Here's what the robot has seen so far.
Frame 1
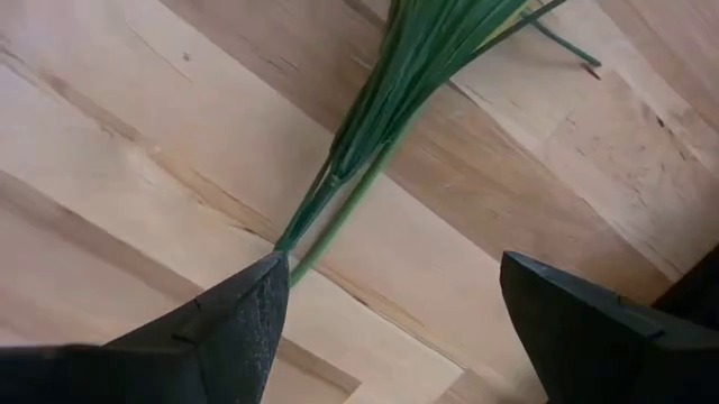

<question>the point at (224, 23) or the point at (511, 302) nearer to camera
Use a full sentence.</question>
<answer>Of the point at (224, 23) and the point at (511, 302), the camera is closer to the point at (511, 302).</answer>
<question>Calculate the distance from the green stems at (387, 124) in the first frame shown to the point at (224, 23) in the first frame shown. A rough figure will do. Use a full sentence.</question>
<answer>As the crow flies, the green stems at (387, 124) in the first frame shown to the point at (224, 23) in the first frame shown is 3 inches.</answer>
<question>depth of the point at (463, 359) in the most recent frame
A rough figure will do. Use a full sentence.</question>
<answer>Looking through the camera, the point at (463, 359) in the most recent frame is about 7 inches away.</answer>
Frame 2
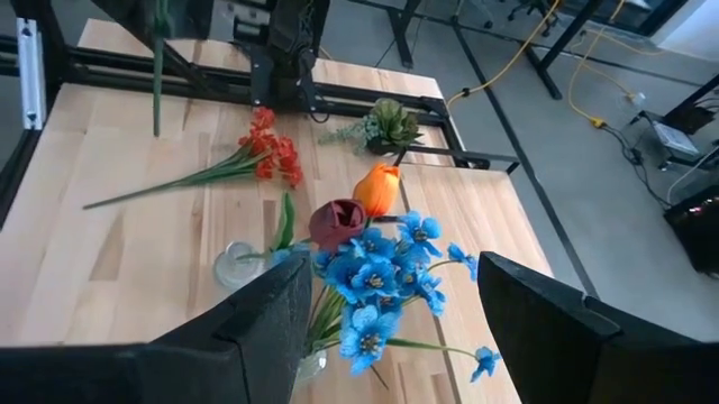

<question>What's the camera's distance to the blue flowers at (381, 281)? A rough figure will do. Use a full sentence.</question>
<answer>In camera coordinates, the blue flowers at (381, 281) have a depth of 9 inches.</answer>
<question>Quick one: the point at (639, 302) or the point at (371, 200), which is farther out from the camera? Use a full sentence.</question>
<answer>Checking the point at (371, 200) against the point at (639, 302), the farther from the camera turns out to be the point at (639, 302).</answer>
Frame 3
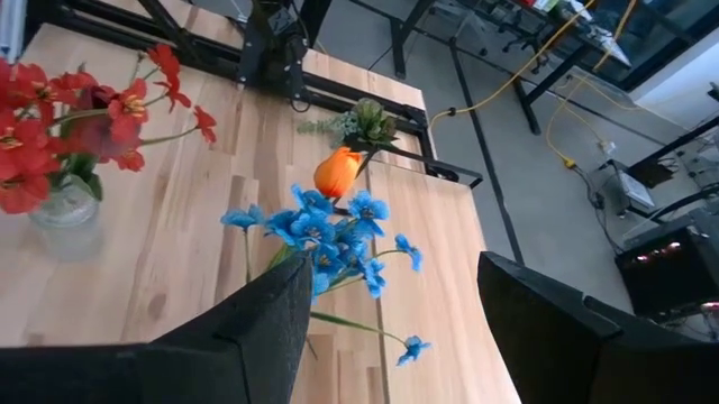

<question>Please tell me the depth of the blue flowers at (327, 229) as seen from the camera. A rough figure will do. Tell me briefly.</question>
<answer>The blue flowers at (327, 229) sit 10 inches from the camera.</answer>
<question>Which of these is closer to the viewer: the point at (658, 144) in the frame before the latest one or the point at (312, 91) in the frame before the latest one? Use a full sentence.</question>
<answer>Measured from the camera, the closer of the point at (658, 144) in the frame before the latest one and the point at (312, 91) in the frame before the latest one is the point at (312, 91) in the frame before the latest one.</answer>
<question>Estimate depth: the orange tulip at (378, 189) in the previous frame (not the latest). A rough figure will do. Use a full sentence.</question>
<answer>The distance between the lens and the orange tulip at (378, 189) in the previous frame (not the latest) is 11 inches.</answer>
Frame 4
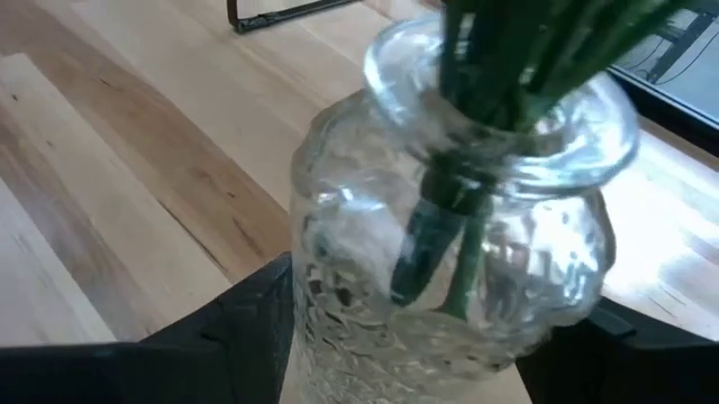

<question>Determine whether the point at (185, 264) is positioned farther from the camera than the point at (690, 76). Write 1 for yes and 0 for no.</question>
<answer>0</answer>
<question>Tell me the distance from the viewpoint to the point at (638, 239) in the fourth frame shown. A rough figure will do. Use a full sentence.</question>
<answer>The point at (638, 239) in the fourth frame shown lies at roughly 9 inches from the camera.</answer>
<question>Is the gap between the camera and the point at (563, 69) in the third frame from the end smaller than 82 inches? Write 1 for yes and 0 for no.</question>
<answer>0</answer>
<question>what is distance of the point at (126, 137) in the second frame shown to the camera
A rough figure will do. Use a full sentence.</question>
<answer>The distance between the lens and the point at (126, 137) in the second frame shown is 23 inches.</answer>
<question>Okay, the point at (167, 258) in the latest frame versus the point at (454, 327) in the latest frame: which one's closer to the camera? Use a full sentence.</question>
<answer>Measured from the camera, the closer of the point at (167, 258) in the latest frame and the point at (454, 327) in the latest frame is the point at (454, 327) in the latest frame.</answer>
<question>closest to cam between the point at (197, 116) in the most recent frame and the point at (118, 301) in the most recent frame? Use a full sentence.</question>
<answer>From the camera's viewpoint, the closer of the point at (197, 116) in the most recent frame and the point at (118, 301) in the most recent frame is the point at (118, 301) in the most recent frame.</answer>
